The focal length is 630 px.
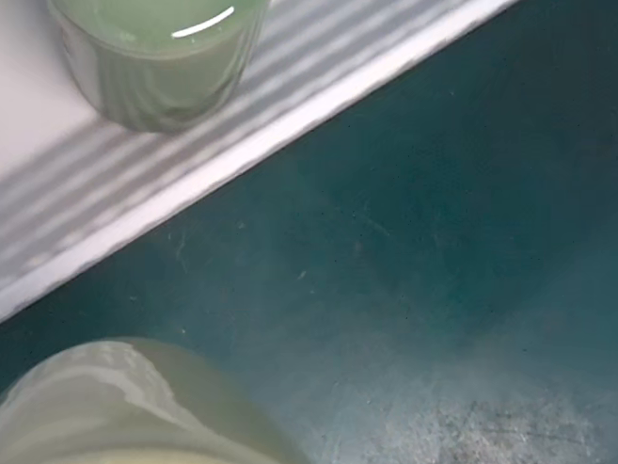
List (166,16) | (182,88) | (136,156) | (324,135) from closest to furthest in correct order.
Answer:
(166,16) → (182,88) → (136,156) → (324,135)

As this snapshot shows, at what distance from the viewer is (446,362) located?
28.6 cm

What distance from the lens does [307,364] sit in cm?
27.2

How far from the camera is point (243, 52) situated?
0.223 meters

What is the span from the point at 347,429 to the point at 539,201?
121 millimetres

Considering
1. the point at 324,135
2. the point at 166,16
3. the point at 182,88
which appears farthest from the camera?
the point at 324,135

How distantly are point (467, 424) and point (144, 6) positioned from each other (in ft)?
0.673

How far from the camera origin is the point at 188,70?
0.649 feet

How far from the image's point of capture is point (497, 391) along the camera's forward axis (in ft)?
0.951

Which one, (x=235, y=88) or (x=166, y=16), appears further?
(x=235, y=88)

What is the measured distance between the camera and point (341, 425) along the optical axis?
0.273 meters

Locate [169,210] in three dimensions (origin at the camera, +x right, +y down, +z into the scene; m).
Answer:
(-0.044, -0.006, 0.193)

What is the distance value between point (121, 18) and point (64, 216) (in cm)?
10.2

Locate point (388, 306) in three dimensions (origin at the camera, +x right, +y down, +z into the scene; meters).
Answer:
(0.030, 0.031, 0.282)

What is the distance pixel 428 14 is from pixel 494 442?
171 millimetres

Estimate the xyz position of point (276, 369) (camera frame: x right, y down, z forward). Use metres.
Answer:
(-0.016, 0.055, 0.268)

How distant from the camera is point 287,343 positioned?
27.0 centimetres

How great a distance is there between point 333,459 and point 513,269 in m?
0.107

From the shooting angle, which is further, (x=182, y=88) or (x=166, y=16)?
(x=182, y=88)

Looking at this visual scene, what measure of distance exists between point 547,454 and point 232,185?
0.168 metres

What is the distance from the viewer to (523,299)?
0.973 feet

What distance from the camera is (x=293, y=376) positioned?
27.0 cm
